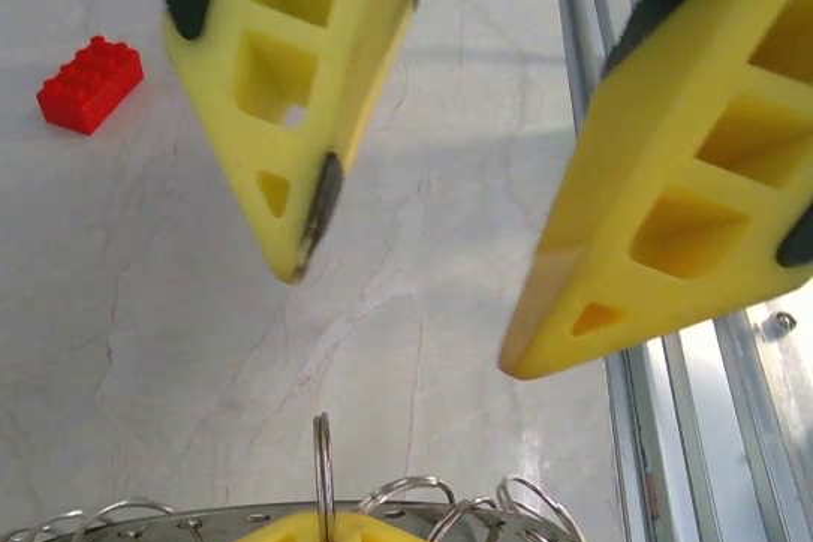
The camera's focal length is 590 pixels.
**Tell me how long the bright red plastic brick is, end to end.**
Based on the photo, the length of the bright red plastic brick is estimated at 6.7 centimetres.

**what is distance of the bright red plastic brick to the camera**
The depth of the bright red plastic brick is 34.3 centimetres.

